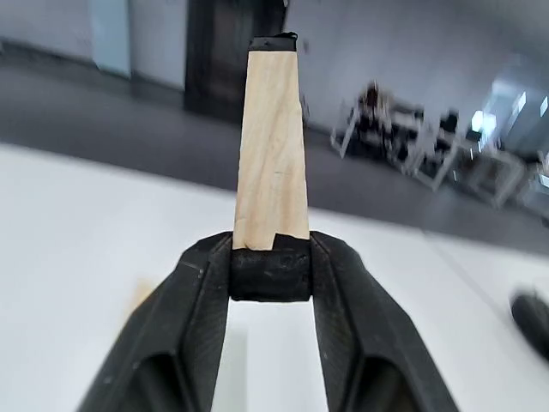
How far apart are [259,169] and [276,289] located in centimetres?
5.0

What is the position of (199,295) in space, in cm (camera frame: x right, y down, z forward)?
(-1.8, 1.8, 6.2)

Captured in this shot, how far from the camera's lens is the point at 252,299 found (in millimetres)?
91

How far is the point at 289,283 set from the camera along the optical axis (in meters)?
0.088

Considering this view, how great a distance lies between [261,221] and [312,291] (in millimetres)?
31

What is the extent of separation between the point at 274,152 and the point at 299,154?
11 mm

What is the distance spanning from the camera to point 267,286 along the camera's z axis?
88 millimetres

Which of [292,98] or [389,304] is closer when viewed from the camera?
[389,304]

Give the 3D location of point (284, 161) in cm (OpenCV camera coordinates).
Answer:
(0.5, -2.5, 11.0)

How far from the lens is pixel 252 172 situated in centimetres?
10.8

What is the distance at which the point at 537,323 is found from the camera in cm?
31.4

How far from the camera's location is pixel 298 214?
100mm

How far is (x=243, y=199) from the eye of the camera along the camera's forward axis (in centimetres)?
10.3

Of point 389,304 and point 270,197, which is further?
point 270,197

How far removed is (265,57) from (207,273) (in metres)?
0.116

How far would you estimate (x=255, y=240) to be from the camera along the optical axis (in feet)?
0.311

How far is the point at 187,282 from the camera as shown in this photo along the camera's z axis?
6.4cm

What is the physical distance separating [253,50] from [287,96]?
34mm

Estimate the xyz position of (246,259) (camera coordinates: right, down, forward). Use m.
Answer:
(-0.009, 0.013, 0.090)
